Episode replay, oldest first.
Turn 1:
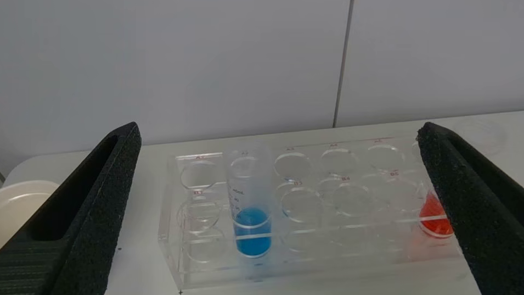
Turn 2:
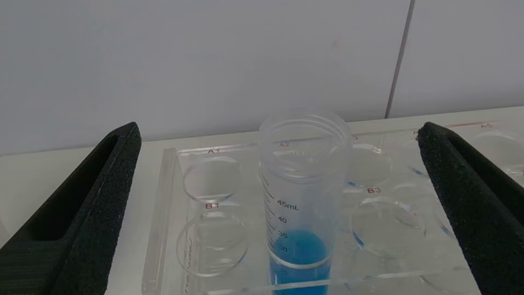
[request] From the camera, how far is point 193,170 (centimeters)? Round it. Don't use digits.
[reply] Twenty-four centimetres.
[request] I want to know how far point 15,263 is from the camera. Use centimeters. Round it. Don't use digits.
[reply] Seven centimetres.
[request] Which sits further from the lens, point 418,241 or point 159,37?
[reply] Point 159,37.
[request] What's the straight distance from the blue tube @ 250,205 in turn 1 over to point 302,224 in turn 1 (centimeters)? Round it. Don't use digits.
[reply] Six centimetres.
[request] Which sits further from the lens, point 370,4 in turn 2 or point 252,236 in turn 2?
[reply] Point 370,4 in turn 2.
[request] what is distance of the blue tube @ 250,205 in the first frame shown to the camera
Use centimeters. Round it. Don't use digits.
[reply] Twenty-four centimetres.
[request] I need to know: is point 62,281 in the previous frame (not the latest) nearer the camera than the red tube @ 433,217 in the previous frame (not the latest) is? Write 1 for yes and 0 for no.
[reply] 1
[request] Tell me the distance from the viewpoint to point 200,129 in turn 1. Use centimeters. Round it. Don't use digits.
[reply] Forty-one centimetres.
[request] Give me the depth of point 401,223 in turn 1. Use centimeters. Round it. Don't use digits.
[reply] Twenty-eight centimetres.
